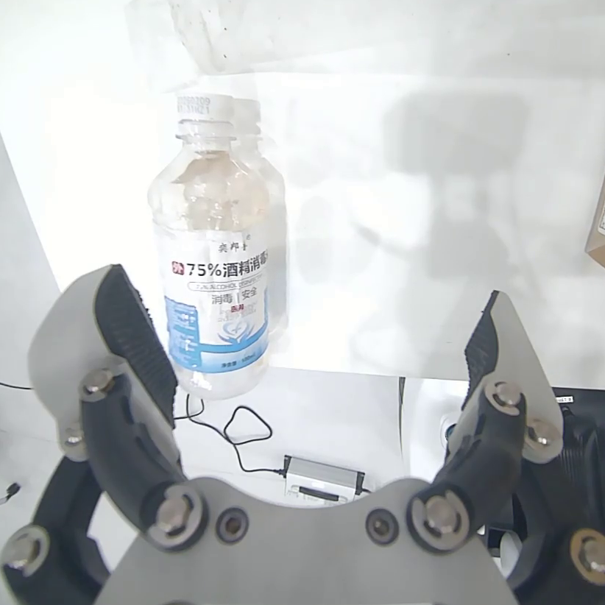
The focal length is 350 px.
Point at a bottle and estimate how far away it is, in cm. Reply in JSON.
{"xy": [207, 200], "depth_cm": 18.0}
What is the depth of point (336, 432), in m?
1.140
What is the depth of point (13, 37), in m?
0.210
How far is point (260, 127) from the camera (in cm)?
20.8
